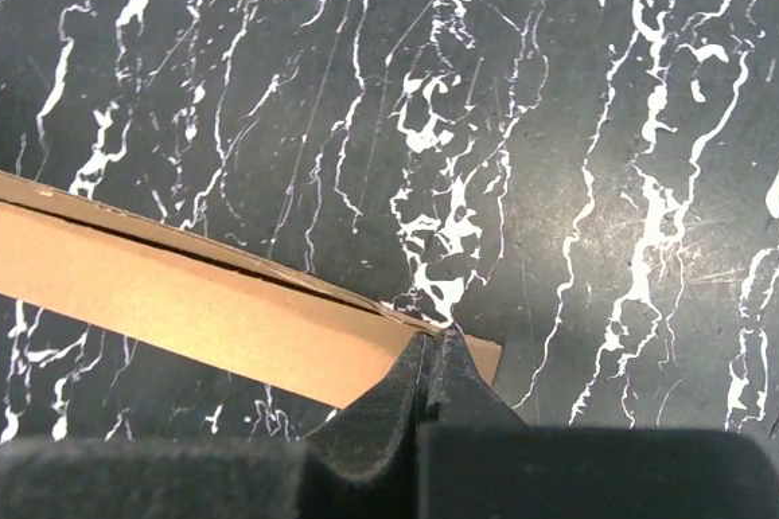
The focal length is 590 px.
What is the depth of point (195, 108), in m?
0.330
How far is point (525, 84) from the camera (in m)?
0.303
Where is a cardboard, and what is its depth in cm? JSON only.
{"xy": [46, 246], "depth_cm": 19.6}
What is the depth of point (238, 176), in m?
0.327
